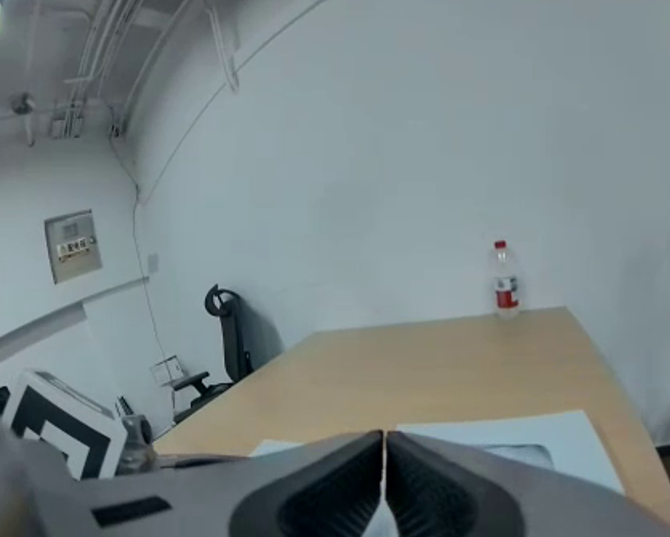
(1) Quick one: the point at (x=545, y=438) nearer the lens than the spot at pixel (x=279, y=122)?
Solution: Yes
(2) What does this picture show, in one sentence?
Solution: It shows a gripper's view across a wooden table in a white-walled room, with a plastic bottle on the table and an office chair behind it.
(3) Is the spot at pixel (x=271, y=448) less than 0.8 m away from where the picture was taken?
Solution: Yes
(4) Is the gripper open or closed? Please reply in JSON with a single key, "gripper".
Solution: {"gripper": "closed"}
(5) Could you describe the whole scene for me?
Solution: A gripper reaches out over a light wooden table in a plain room with pale walls, with a clear plastic bottle near the table's far edge and something flat and white close to the gripper. Beyond the table are a black office chair, a metal panel on the wall and pipes along the ceiling. A white board with a bold black pattern stands at the lower left.
